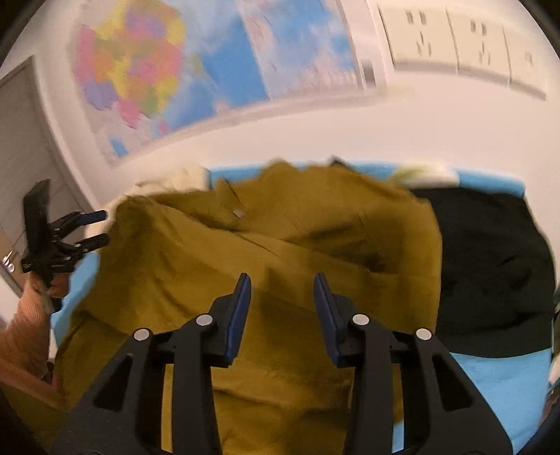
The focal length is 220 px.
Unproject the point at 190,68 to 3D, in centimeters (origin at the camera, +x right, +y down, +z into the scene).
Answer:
(-16.1, -28.9, 28.4)

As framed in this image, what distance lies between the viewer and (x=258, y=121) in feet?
1.080

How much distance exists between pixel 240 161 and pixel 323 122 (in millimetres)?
186

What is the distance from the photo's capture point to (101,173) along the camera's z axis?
0.742 metres

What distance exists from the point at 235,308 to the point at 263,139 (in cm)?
32.9

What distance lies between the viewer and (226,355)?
6.3 centimetres

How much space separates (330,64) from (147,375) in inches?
13.18

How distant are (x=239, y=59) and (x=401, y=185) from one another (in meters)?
0.312

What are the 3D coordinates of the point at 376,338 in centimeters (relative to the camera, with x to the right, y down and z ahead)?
(3.4, 3.9, 6.3)

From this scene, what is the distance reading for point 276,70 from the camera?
252mm

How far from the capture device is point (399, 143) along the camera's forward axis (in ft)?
0.854

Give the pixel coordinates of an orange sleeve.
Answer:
[24,336]

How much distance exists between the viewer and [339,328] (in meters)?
0.072

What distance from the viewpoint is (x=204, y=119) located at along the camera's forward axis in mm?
364

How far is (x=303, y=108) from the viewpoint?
28.5 centimetres

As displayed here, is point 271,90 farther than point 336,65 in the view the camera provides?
Yes

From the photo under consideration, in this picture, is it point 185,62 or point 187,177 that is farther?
point 187,177

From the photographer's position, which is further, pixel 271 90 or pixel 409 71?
pixel 271 90

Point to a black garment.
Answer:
[490,266]
